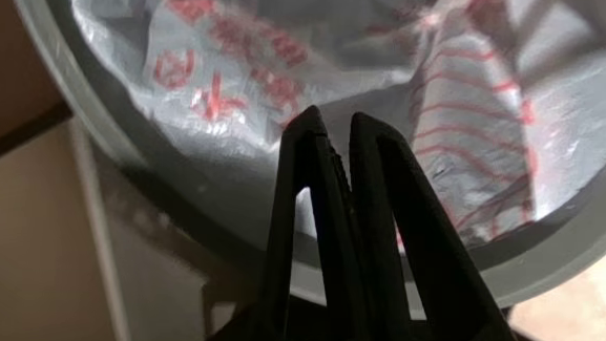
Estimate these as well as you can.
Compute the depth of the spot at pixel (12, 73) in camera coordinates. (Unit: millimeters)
720 millimeters, roughly.
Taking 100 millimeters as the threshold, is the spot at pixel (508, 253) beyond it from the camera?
Yep.
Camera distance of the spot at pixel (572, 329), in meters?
The spot at pixel (572, 329) sits about 0.579 meters away.
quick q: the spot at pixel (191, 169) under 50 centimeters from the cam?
Yep.
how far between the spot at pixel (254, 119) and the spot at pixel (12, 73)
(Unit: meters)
My estimate is 0.535 meters.
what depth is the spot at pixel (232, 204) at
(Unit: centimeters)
It's about 27.6 centimeters away.
